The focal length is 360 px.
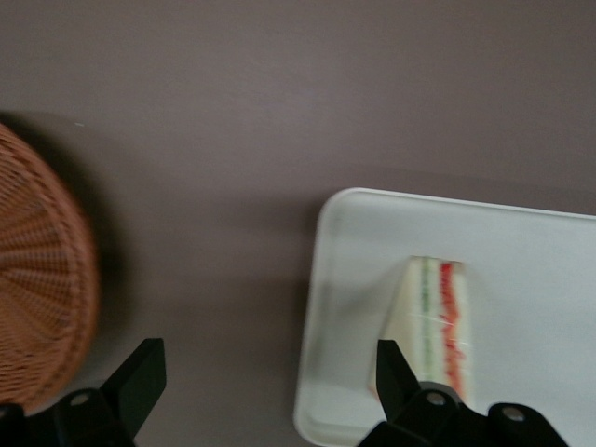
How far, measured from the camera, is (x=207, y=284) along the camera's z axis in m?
0.348

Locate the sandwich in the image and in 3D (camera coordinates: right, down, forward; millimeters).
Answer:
(432, 320), at (110, 77, 301)

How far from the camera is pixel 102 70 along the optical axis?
12.24 inches

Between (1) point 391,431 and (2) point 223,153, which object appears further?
(2) point 223,153

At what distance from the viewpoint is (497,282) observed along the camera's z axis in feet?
1.104

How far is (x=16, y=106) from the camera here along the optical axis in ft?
1.046

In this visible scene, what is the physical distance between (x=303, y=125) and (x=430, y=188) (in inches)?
4.98

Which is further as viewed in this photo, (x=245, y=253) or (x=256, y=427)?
(x=256, y=427)

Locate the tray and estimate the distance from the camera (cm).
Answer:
[530,260], 33.1 cm

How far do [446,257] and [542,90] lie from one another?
0.530 ft

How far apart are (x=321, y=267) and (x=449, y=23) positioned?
0.233 m

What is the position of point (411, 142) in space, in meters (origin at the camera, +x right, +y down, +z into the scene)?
(0.096, -0.075, 0.314)

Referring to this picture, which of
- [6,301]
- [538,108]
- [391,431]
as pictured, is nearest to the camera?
[391,431]

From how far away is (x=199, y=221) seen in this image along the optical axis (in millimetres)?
335

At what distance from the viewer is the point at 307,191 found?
326 millimetres

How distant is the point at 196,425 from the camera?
38.1 centimetres

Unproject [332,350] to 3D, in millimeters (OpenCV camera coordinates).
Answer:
(32, 120, 355)

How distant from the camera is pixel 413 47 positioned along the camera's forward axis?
299 mm

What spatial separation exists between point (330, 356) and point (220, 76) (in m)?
0.279
